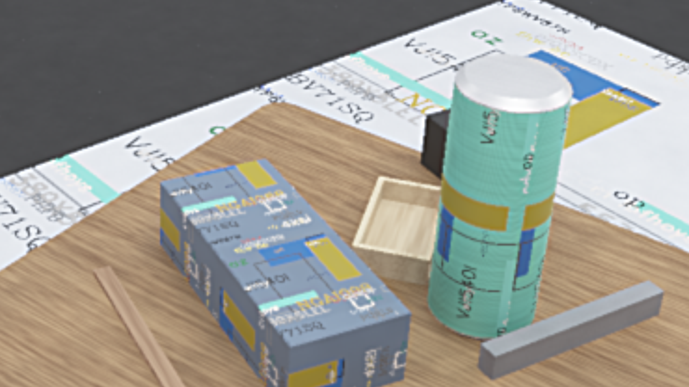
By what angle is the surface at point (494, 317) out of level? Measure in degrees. 90°
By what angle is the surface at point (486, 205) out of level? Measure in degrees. 90°
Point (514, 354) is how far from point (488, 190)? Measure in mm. 81 mm
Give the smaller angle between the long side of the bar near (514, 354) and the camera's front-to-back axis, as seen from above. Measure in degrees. 53°
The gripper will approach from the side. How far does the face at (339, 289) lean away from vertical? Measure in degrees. 90°
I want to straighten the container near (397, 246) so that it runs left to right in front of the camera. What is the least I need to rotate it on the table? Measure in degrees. 77°
